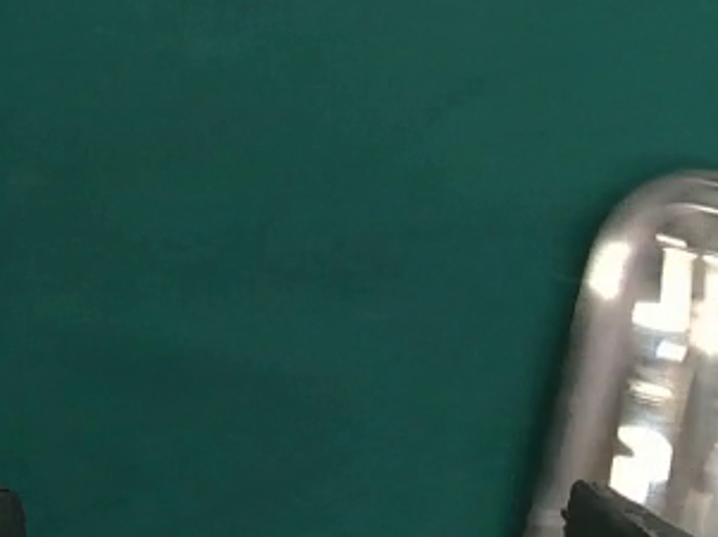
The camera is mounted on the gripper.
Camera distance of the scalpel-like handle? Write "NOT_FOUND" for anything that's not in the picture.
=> NOT_FOUND
